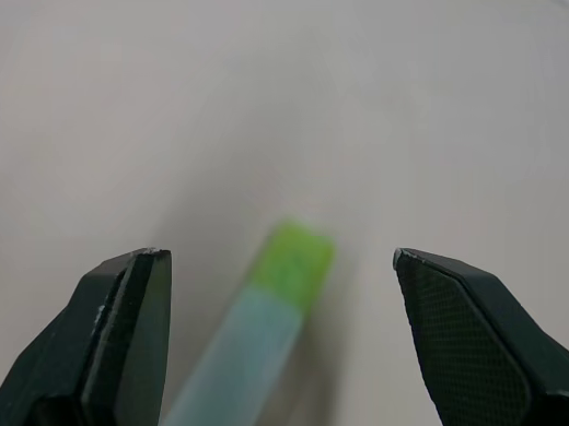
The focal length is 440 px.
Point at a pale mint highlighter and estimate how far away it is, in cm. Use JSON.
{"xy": [295, 250], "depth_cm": 16.9}
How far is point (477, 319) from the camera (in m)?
0.068
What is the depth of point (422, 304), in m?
0.090
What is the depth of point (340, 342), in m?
0.150
